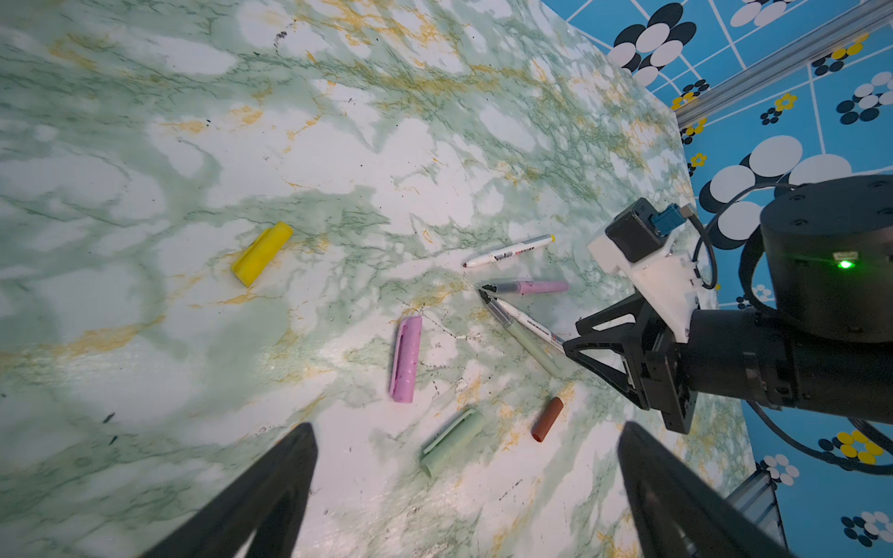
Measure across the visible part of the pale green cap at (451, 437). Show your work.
Physical size ~ 5.7 cm
Edge pixels: (422, 467), (478, 410)
Apparent size = sqrt((478 - 422)**2 + (467 - 410)**2) = 80 px
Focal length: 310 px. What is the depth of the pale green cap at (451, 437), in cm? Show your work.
Depth = focal length * physical size / apparent size = 310 * 5.7 / 80 = 22.1 cm
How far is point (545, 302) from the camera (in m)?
0.34
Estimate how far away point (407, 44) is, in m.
0.30
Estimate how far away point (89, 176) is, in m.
0.16
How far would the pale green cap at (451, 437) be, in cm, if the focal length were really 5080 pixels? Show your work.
Depth = focal length * physical size / apparent size = 5080 * 5.7 / 80 = 361.9 cm
